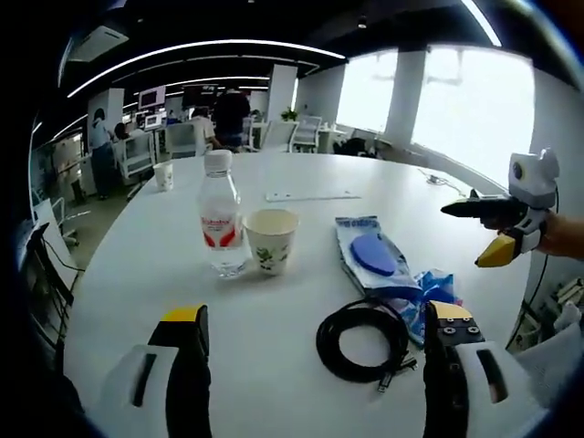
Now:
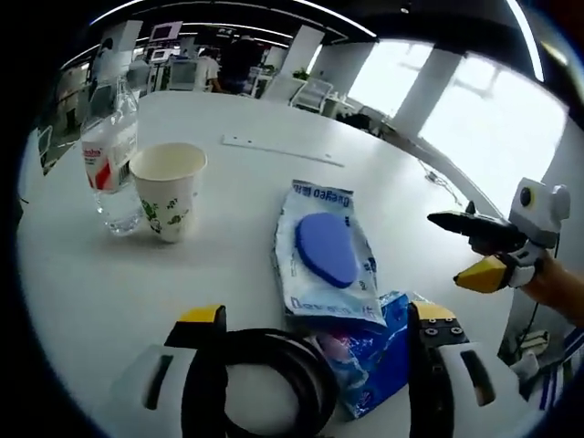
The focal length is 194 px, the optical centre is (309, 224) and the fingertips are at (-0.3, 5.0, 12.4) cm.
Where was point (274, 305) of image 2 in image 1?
[355, 293]
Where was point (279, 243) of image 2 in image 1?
[346, 258]
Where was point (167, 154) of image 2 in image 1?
[263, 218]
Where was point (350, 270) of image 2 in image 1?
[391, 265]
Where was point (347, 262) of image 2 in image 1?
[387, 261]
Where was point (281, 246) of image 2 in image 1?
[347, 260]
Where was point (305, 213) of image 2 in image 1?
[352, 238]
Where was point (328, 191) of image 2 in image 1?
[361, 219]
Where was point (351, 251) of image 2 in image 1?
[388, 254]
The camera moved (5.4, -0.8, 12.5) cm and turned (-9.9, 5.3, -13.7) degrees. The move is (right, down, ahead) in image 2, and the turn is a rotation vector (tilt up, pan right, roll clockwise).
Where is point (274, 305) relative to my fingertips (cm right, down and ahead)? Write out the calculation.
Match in image 1: (355, 293)
Lens distortion: too large to triangulate
Depth ≈ 16.2 cm
Right of the camera ≈ -3.2 cm
Down from the camera ≈ 7.3 cm
Offset = (right, down, depth) − fingertips = (-3.2, 7.3, 16.2) − (-0.3, 5.0, 12.4) = (-2.9, 2.3, 3.8) cm
Between the fingers? no
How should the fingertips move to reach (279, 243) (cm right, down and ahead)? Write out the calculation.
Match in image 1: (346, 258)
Lens distortion: small
Without the rotation = (346, 258) rotated by (9.9, -5.3, 13.7) degrees = (322, 230)
Shift in x = 322 − 279 = 43 px
Pixels from centre = 322 − 309 = 13 px
Depth = (focal length × move right − pixels from centre × move ahead) / shift = (194 × 5.4 − 13 × 12.5) / 43 = (1047.6 − 162.5) / 43 = 885.1 / 43 = 20.6 cm
Right of the camera = (x − centre x) × depth / focal length = (279 − 309) × 20.6 / 194 = -3.2 cm
Down from the camera = (y − centre y) × depth / focal length = (243 − 224) × 20.6 / 194 = 2.0 cm
Offset = (right, down, depth) − fingertips = (-3.2, 2.0, 20.6) − (-0.3, 5.0, 12.4) = (-2.9, -3.0, 8.2) cm
Between the fingers? no
